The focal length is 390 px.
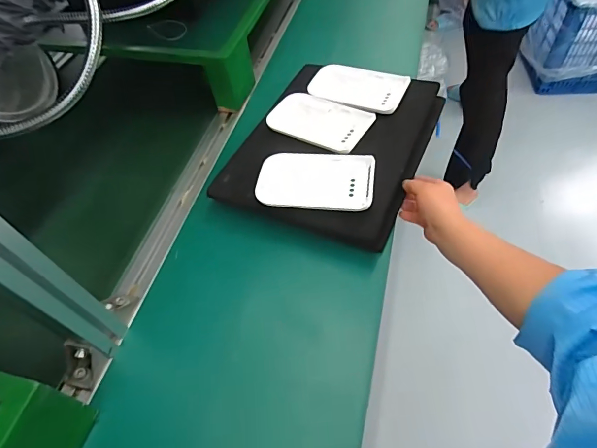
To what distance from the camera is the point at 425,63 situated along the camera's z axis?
1014mm

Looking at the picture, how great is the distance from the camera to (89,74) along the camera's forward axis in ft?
1.228

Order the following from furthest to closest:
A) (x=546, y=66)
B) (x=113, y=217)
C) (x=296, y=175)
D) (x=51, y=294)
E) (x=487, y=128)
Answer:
(x=546, y=66) > (x=487, y=128) > (x=113, y=217) > (x=296, y=175) > (x=51, y=294)

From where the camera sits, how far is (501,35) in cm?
113.6

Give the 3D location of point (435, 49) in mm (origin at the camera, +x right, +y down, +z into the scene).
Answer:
(364, -457, 1033)

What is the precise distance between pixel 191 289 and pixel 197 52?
40.5 centimetres

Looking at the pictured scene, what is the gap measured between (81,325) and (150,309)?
8.8 cm

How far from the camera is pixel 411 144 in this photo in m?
0.564

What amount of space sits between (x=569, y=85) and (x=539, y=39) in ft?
0.809

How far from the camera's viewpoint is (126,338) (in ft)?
1.517

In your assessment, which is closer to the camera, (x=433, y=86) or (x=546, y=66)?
(x=433, y=86)

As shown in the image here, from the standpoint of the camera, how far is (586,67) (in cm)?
165.9

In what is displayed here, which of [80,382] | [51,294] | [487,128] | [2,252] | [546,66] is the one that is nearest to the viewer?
[2,252]

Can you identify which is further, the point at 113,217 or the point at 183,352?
the point at 113,217

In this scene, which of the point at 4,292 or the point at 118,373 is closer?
the point at 4,292

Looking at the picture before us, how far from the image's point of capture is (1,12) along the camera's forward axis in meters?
0.383

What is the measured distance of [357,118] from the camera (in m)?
0.604

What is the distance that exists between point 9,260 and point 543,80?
6.846 feet

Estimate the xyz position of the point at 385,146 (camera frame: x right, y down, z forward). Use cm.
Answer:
(12.4, -10.7, 54.6)

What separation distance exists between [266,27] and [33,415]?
0.848 metres

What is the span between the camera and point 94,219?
0.593m

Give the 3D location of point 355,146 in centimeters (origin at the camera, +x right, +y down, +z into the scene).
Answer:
(8.4, -11.2, 56.6)

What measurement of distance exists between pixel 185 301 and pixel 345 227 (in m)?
0.227
